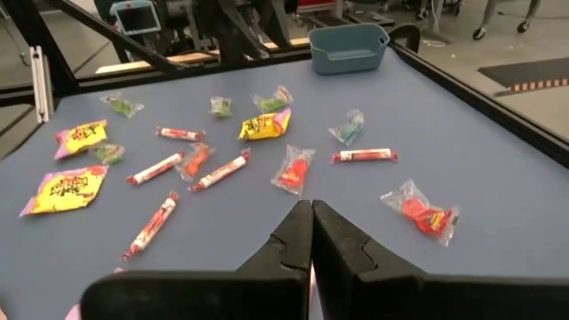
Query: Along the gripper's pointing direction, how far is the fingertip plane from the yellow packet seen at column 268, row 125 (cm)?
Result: 30.9 centimetres.
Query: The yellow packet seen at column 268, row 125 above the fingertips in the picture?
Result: Yes.
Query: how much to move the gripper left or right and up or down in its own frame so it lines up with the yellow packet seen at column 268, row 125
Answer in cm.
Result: Left: 3.7 centimetres, down: 4.2 centimetres.
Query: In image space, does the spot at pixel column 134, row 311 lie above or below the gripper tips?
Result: Below.
